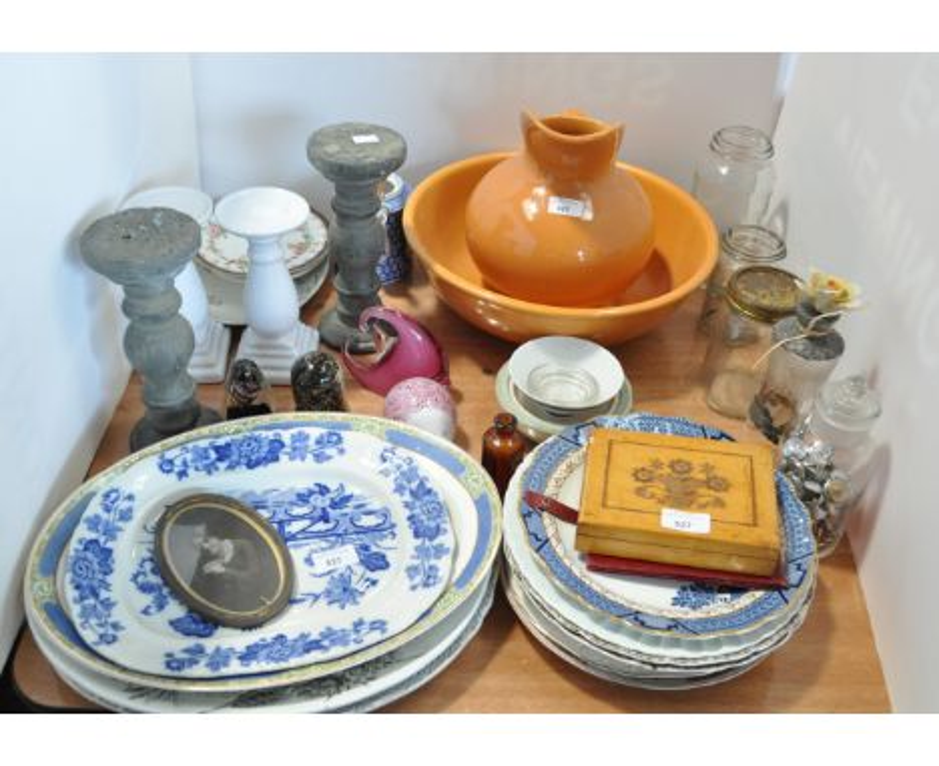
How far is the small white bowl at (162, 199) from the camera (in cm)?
98.2
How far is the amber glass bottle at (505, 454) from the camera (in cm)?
87.6
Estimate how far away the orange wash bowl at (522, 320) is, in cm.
109.6
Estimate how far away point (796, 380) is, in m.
0.90
